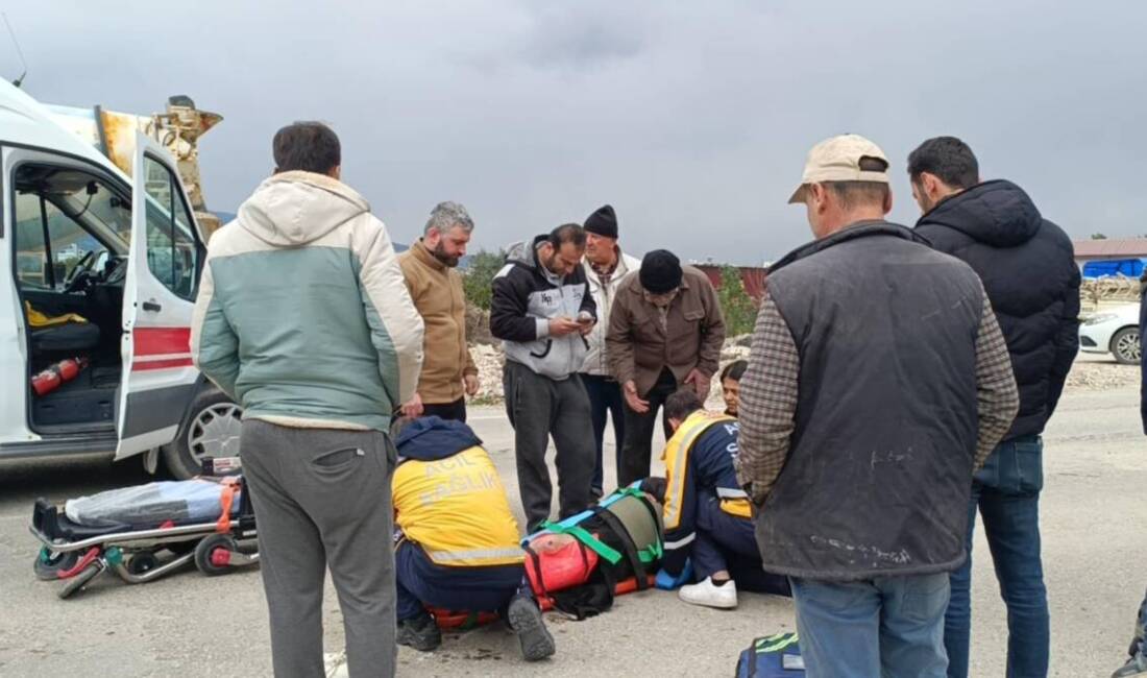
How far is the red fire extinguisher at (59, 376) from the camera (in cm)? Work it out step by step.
Opposite edges: (32, 389), (85, 359)
Actual span ≈ 43.9 cm
Span in the image = √((85 - 32)² + (389 - 359)²) = 61 px
Focal length ≈ 950 px
Depth = focal length × actual span / span in the image = 950 × 43.9 / 61 = 683.7 cm
